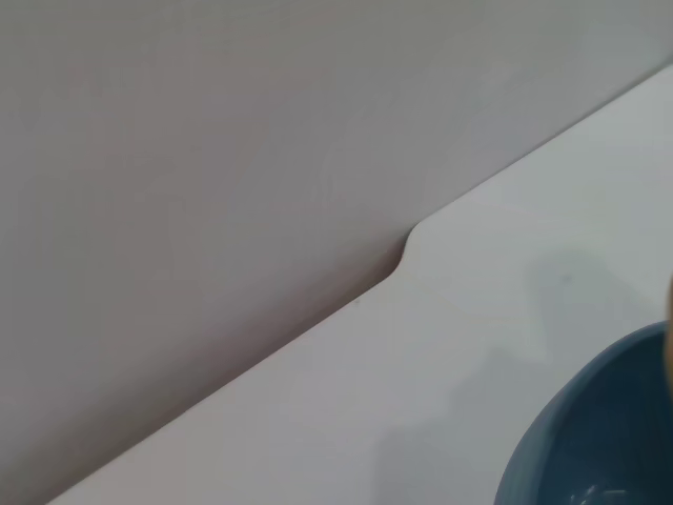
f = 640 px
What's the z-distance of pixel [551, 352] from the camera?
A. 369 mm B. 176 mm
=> A. 369 mm
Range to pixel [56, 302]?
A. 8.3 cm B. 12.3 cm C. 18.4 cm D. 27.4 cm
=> D. 27.4 cm
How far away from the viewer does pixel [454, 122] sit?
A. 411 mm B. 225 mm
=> A. 411 mm
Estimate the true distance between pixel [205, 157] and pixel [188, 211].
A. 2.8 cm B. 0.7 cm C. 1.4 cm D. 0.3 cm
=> A. 2.8 cm
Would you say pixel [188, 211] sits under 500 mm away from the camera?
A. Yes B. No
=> A. Yes
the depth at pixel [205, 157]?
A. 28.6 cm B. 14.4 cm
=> A. 28.6 cm
